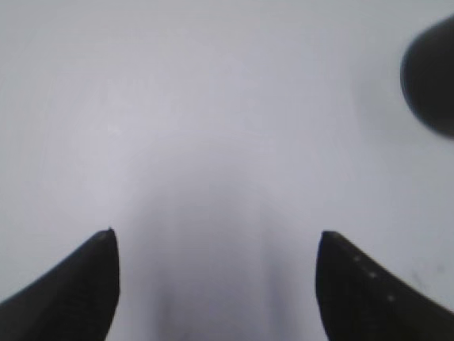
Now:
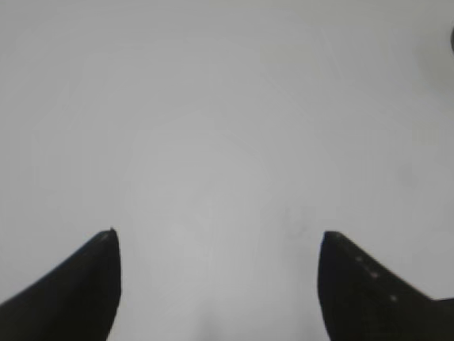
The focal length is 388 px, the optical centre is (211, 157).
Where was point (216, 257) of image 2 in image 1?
out of view
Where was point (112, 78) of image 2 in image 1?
out of view
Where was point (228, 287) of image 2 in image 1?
out of view
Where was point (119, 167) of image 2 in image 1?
out of view
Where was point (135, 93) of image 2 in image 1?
out of view
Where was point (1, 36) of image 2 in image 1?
out of view
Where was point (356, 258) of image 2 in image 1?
on the gripper
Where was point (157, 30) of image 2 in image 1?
out of view
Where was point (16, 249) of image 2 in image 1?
out of view
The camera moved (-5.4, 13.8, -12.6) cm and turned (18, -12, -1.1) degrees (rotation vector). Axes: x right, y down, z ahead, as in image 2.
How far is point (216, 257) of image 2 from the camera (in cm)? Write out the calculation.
Same point in image 1: out of view, so can't triangulate
Depth by eye ≈ 32.3 cm
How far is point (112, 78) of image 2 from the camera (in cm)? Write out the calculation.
Same point in image 1: out of view, so can't triangulate
Depth by eye ≈ 41.5 cm
